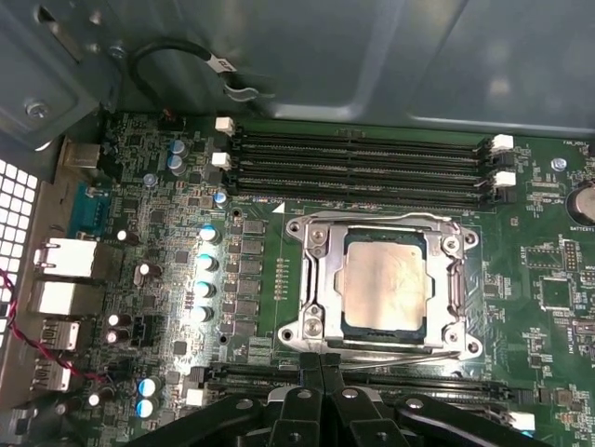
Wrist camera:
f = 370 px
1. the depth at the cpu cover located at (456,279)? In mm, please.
186 millimetres
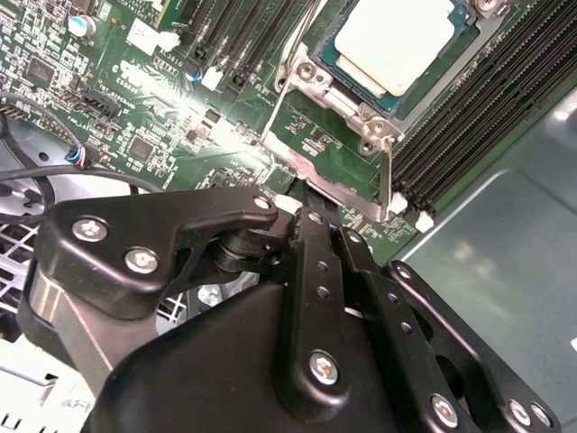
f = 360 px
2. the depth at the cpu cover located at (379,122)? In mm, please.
180 millimetres
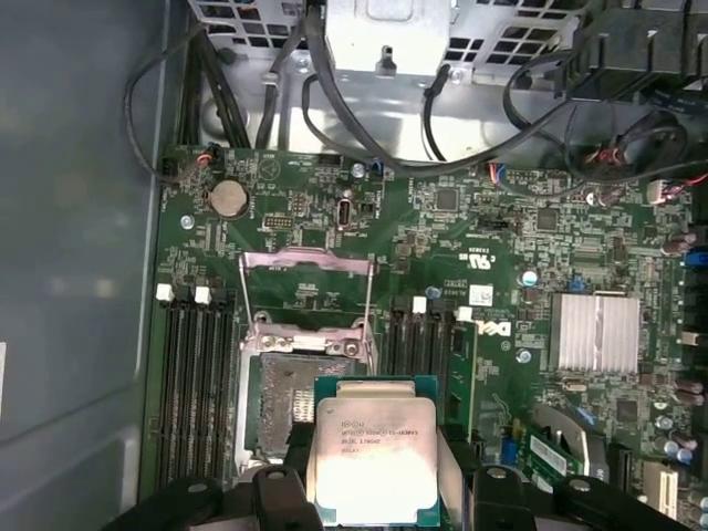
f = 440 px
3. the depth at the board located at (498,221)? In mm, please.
241 millimetres
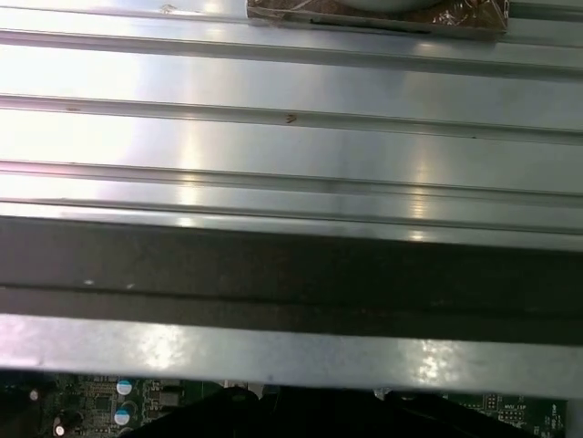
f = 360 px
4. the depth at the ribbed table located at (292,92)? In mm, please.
225 millimetres
